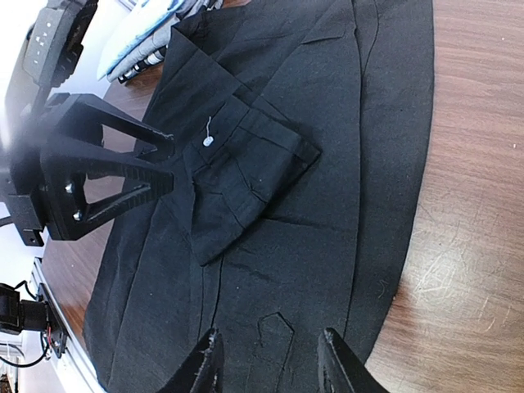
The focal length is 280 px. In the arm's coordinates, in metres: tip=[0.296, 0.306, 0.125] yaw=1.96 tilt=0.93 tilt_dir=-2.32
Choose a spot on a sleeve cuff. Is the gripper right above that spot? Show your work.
Sleeve cuff: at (246, 176)
Spot straight below the gripper: (344, 322)
Offset right in the image ≈ -0.074 m
Offset up in the image ≈ 0.127 m
Image right, in the arm's axes = (cos(yaw), sin(yaw)) = (cos(1.96), sin(1.96)) = (-0.379, 0.925)
Image up, in the arm's axes = (-sin(yaw), cos(yaw)) = (-0.925, -0.379)
Move = offset right × image right + offset up × image up = -0.074 × (-0.379, 0.925) + 0.127 × (-0.925, -0.379) = (-0.089, -0.117) m
New position = tip + move = (0.296, 0.306) + (-0.089, -0.117) = (0.207, 0.189) m
Distance to move = √((-0.089)² + (-0.117)²) = 0.147 m
Lined up (within 0.02 m)? 0.147 ≥ 0.02, so no
